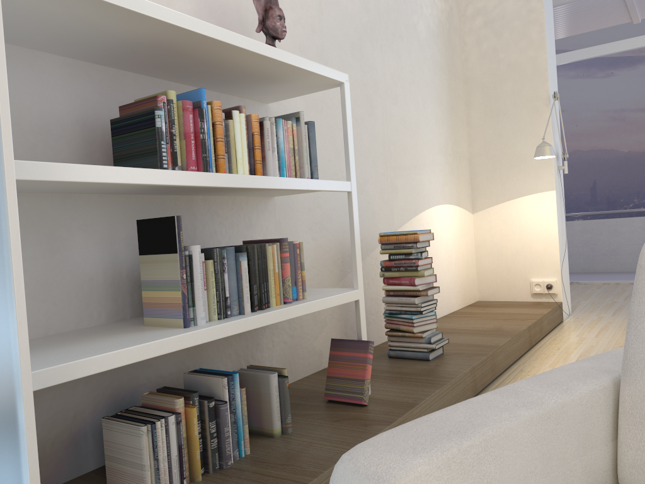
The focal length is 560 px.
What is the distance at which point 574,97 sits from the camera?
11.3 meters

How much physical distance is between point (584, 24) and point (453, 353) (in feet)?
21.7

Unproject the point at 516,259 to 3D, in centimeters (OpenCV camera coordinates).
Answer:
(168, 15, 482)

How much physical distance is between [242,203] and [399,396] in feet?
3.56

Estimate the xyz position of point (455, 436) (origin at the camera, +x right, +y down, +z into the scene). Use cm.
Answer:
(20, 29, 83)

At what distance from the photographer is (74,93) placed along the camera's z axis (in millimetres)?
1839

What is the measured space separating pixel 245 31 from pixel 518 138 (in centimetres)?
298

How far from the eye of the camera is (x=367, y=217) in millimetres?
3424

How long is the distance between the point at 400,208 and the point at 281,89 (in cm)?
162

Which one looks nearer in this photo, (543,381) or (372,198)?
(543,381)

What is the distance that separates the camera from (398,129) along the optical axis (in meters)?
3.84

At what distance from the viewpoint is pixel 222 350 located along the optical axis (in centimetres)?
235

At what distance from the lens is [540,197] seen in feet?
15.3

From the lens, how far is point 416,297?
9.83ft

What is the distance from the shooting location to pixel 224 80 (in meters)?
2.23

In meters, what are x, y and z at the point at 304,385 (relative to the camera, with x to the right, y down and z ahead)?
(-0.09, 0.68, 2.66)

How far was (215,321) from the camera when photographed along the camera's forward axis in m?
1.77

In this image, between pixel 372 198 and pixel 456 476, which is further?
pixel 372 198

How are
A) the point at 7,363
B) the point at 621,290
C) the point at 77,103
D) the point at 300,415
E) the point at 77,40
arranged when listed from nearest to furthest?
the point at 7,363 < the point at 77,40 < the point at 77,103 < the point at 300,415 < the point at 621,290

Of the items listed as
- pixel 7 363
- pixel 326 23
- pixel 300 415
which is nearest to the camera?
pixel 7 363

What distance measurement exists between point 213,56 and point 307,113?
1.07 metres

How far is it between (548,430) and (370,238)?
8.33ft

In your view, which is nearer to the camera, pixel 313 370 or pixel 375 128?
pixel 313 370
